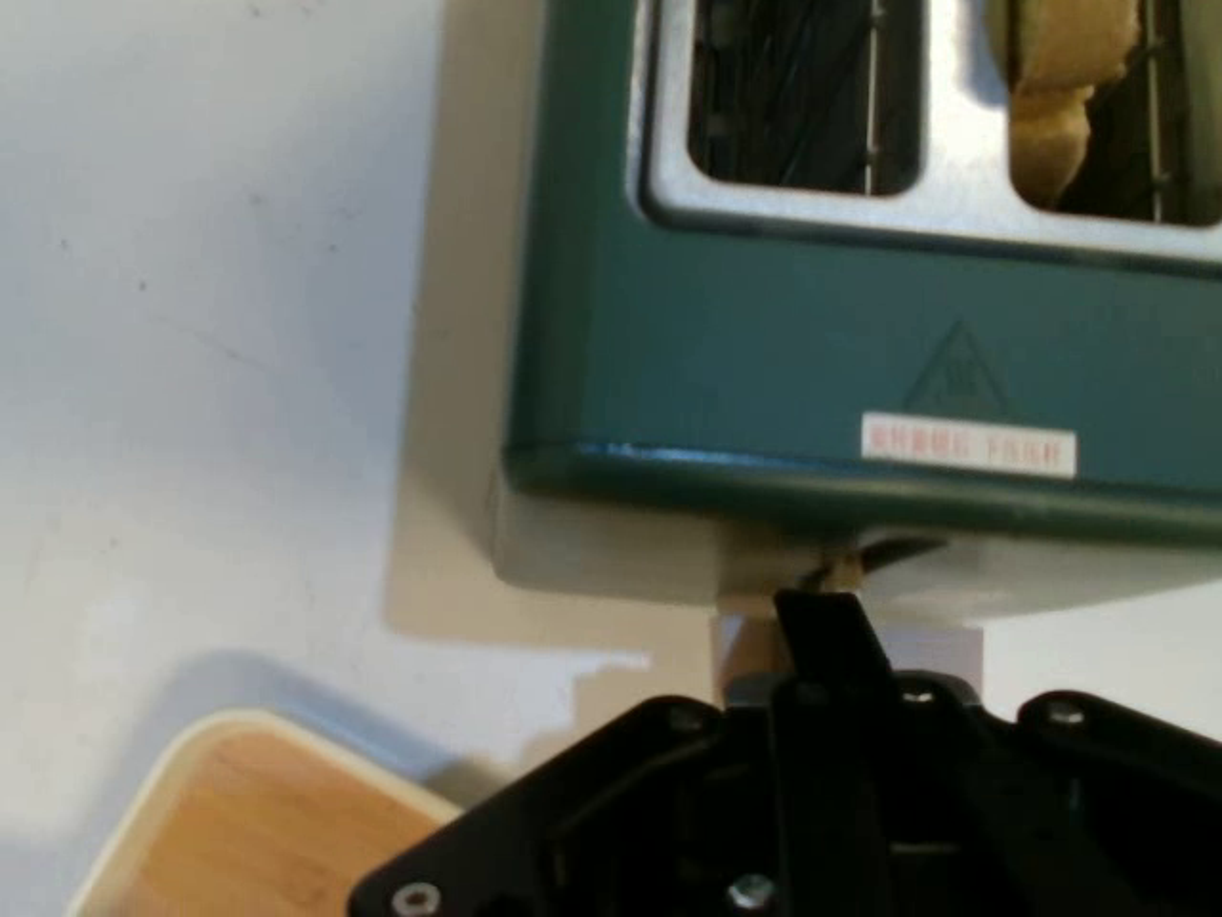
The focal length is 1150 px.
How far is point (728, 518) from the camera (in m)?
0.165
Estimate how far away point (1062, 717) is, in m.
0.138
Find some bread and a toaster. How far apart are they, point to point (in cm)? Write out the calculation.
Bread: pixel (1075, 42), depth ≈ 15.8 cm
Toaster: pixel (808, 335), depth ≈ 16.1 cm
Offset in the image plane ≈ 5.3 cm
Depth offset = 16.1 - 15.8 = 0.3 cm
Distance = √(offset in the image plane² + depth offset²) = √(5.3² + 0.3²) = 5.3 cm
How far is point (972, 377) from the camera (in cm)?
16.2
